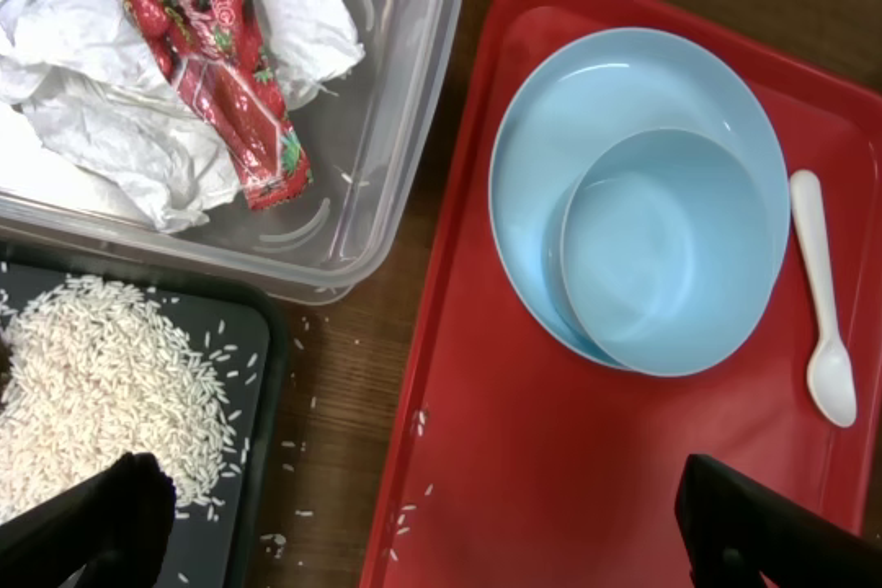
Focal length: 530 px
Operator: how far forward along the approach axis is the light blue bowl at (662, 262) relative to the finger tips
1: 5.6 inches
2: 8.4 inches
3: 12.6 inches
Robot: 2
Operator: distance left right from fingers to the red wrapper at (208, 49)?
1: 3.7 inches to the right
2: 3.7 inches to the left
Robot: 2
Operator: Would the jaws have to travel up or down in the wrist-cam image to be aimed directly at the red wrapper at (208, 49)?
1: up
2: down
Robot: 1
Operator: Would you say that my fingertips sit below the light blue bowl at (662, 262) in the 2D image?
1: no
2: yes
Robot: 2
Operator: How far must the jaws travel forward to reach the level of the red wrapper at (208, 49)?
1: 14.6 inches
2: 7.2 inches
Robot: 2
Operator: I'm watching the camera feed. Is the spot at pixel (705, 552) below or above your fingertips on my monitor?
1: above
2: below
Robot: 2
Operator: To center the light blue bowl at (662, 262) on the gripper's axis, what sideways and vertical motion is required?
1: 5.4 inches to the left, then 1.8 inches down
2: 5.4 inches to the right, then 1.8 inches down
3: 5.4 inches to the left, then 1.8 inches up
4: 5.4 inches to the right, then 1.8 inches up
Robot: 2
